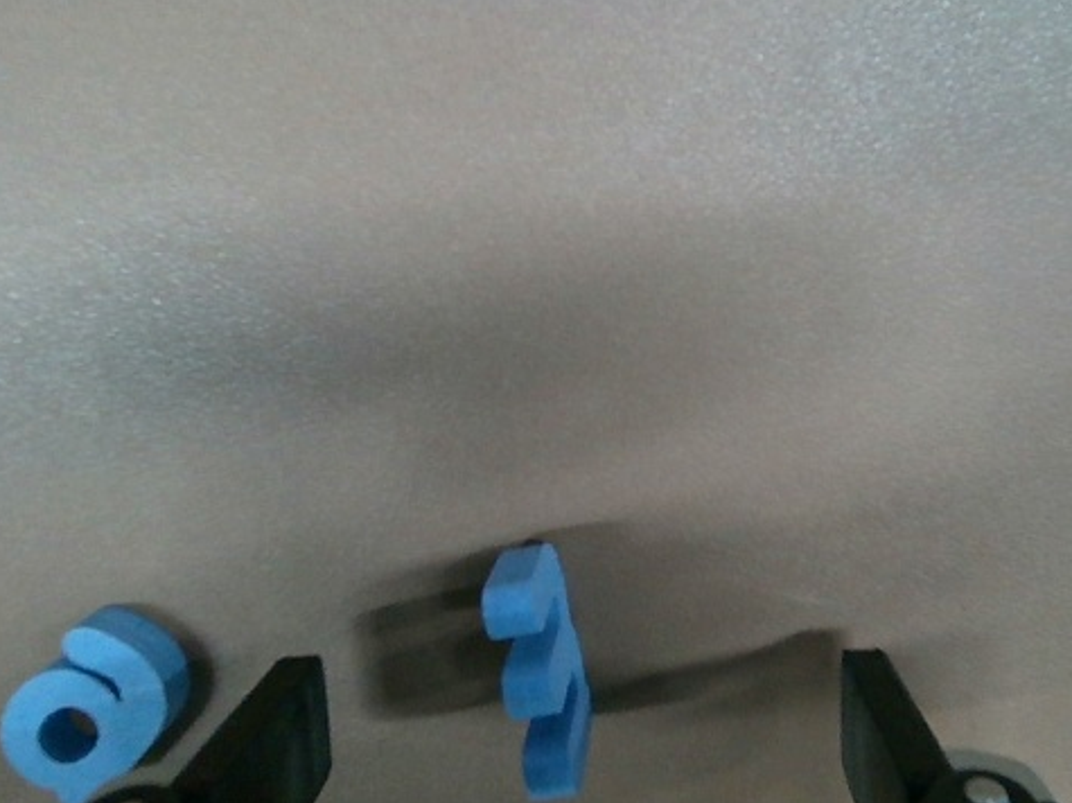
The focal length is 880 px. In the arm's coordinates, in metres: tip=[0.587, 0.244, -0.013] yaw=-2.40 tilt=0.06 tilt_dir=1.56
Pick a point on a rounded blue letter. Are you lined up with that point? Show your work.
Rounded blue letter: pixel (95, 702)
Where the gripper would land: (586, 664)
Error right in the picture ≈ -0.084 m
Error up in the picture ≈ 0.002 m
Picture right, in the arm's axes = (cos(yaw), sin(yaw)) = (cos(-2.40), sin(-2.40)) = (-0.737, -0.675)
Picture up, in the arm's axes = (-sin(yaw), cos(yaw)) = (0.675, -0.737)
Move = error right × picture right + error up × picture up = -0.084 × (-0.737, -0.675) + 0.002 × (0.675, -0.737) = (0.063, 0.055) m
Goal = tip + move = (0.587, 0.244) + (0.063, 0.055) = (0.650, 0.299) m
Distance to move = √(0.063² + 0.055²) = 0.084 m
Lined up (within 0.02 m)? 0.084 ≥ 0.02, so no
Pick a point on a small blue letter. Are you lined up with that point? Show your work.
Small blue letter: pixel (538, 668)
Where the gripper would land: (586, 664)
Error right in the picture ≈ -0.004 m
Error up in the picture ≈ 0.016 m
Picture right, in the arm's axes = (cos(yaw), sin(yaw)) = (cos(-2.40), sin(-2.40)) = (-0.737, -0.675)
Picture up, in the arm's axes = (-sin(yaw), cos(yaw)) = (0.675, -0.737)
Move = error right × picture right + error up × picture up = -0.004 × (-0.737, -0.675) + 0.016 × (0.675, -0.737) = (0.014, -0.009) m
Goal = tip + move = (0.587, 0.244) + (0.014, -0.009) = (0.601, 0.235) m
Distance to move = √(0.014² + (-0.009)²) = 0.017 m
Lined up (within 0.02 m)? 0.017 < 0.02, so yes
